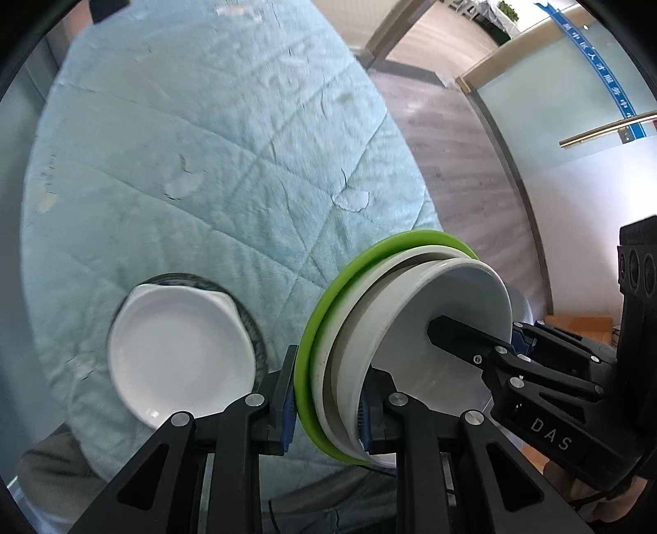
Input: What's the depth to point (446,424)? A rough figure will do. Tell me briefly.
Output: 67 millimeters or so.
Input: Which one is more in the foreground, point (182,178) or point (454,380)? Tell me briefly.
Output: Point (454,380) is nearer the lens.
Input: Point (540,309) farther than point (315,469) by? A rough figure will do. Tell me briefly.
Output: The gap is 1104 millimeters.
Input: quick q: point (243,185) under 500 millimeters from the cam?
Output: yes
Input: Compute the norm of the vector from point (454,380) to point (315,469). A rough figure will do. Tell me briefly.
Output: It's about 234 millimeters.
Input: How far away from the viewer does point (488,242) sit? A rough figure will do. Tell me briefly.
Output: Roughly 1120 millimeters from the viewpoint.
